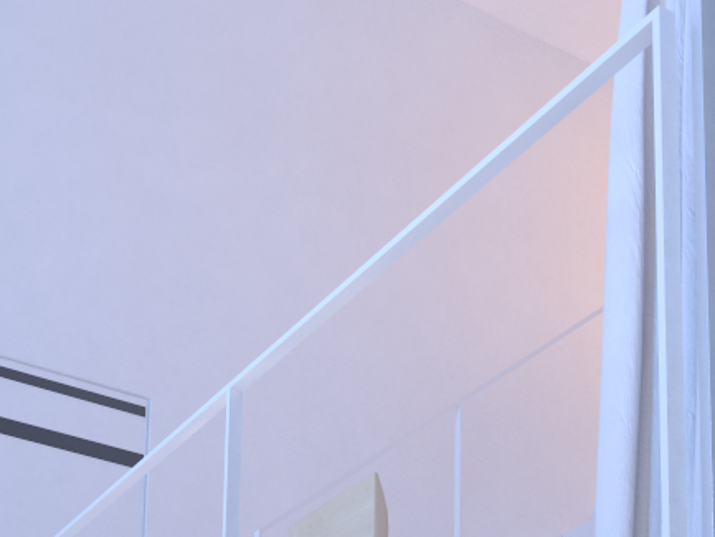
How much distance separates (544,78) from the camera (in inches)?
160

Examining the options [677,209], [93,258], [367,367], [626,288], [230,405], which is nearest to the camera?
[677,209]

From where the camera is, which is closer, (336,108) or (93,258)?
(93,258)

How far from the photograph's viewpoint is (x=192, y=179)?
3.25m

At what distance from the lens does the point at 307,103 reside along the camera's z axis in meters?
3.55

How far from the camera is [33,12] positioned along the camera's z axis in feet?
10.5

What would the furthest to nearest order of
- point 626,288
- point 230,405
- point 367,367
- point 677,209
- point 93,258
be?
point 367,367, point 93,258, point 230,405, point 626,288, point 677,209

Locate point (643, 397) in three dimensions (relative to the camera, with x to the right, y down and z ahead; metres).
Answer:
(0.26, 0.11, 1.34)

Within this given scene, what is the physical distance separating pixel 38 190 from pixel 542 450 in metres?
1.34

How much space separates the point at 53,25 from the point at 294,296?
2.38 feet

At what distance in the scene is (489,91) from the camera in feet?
12.9

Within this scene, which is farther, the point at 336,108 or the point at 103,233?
the point at 336,108

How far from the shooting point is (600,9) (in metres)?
4.04

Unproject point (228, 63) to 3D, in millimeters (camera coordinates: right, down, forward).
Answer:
(-294, -416, 3457)

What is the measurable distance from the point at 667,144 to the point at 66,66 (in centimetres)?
221

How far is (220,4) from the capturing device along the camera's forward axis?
352 cm

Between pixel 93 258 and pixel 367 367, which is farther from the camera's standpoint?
pixel 367 367

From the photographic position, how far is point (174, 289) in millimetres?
3095

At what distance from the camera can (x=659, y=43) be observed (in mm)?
1209

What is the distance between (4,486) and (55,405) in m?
0.22

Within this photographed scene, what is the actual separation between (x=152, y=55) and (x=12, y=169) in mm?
479

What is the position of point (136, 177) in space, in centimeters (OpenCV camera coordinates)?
(-47, -18, 317)

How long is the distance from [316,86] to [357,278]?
2.13m
